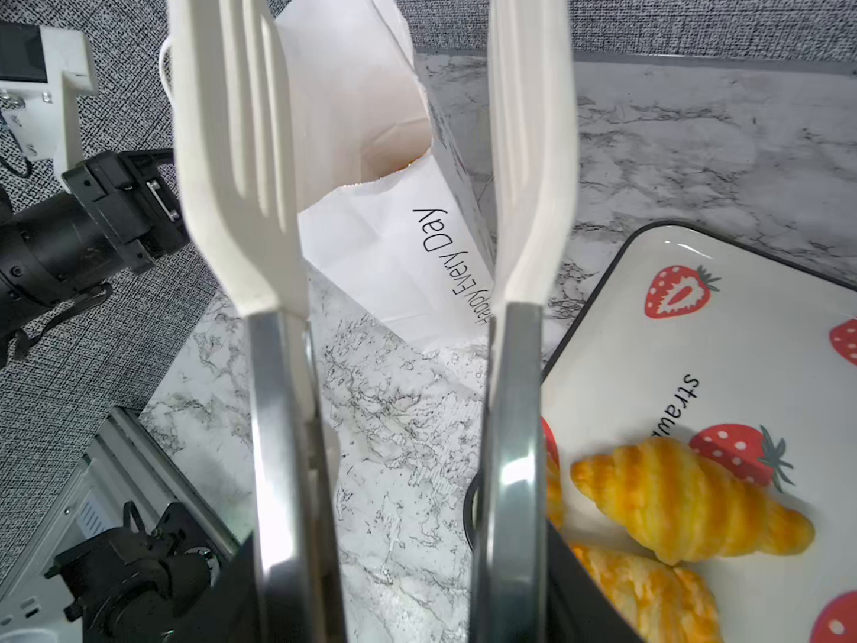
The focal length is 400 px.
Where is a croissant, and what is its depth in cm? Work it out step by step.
Pixel: (686, 508)
Opposite edges: (659, 559), (715, 462)
Span in pixels = sqrt((715 - 659)^2 + (559 - 462)^2) = 112 px
Real span ≈ 7.8 cm
Depth = focal length * real span / span in pixels = 400 * 7.8 / 112 = 27.9 cm
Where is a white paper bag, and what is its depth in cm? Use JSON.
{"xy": [391, 222], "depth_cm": 26.0}
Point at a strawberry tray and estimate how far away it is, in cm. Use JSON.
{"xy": [828, 390], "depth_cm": 31.3}
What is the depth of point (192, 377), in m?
0.592
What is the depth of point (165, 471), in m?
0.540
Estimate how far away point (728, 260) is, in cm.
37.3
